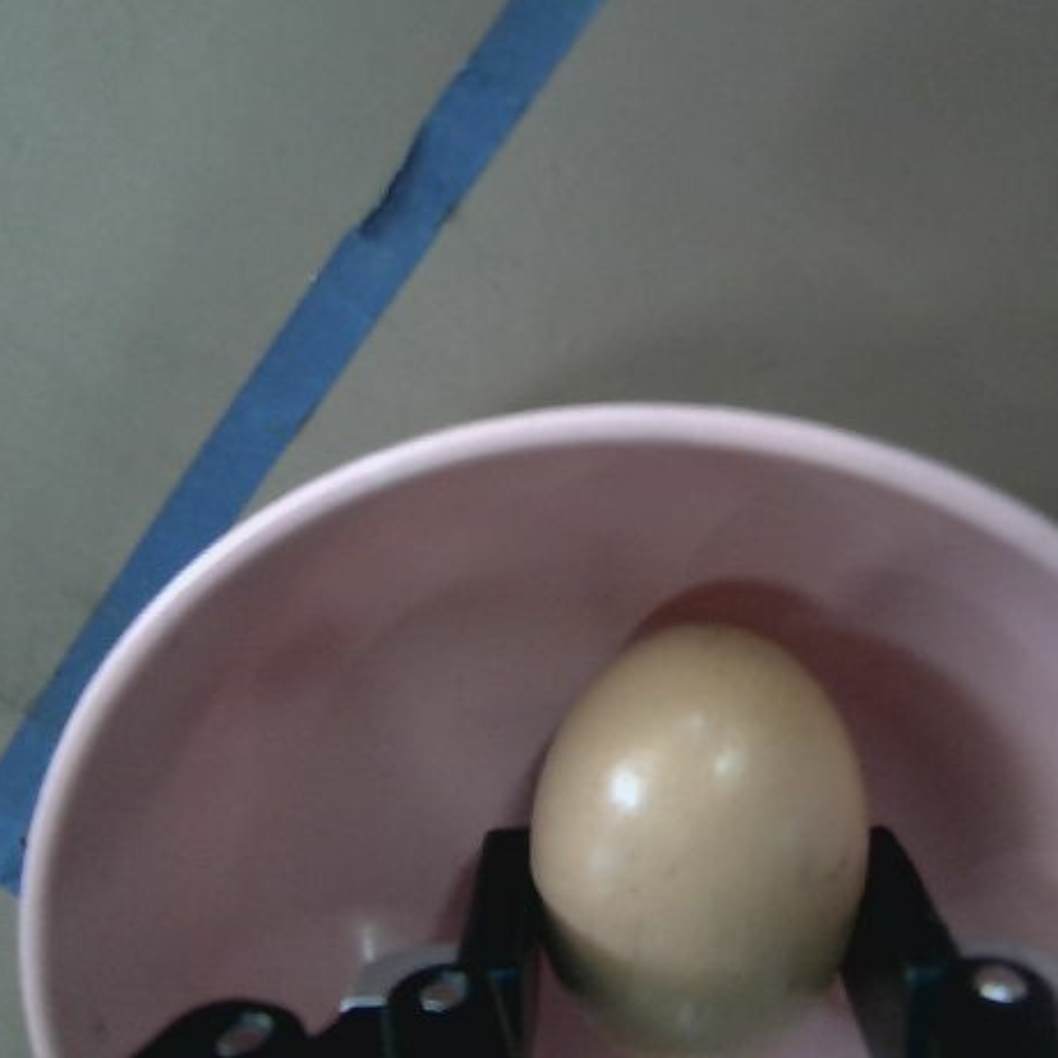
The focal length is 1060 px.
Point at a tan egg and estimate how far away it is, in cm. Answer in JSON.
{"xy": [700, 829], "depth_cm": 12.6}
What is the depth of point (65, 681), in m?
0.169
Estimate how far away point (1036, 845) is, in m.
0.135
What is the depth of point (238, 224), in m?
0.148
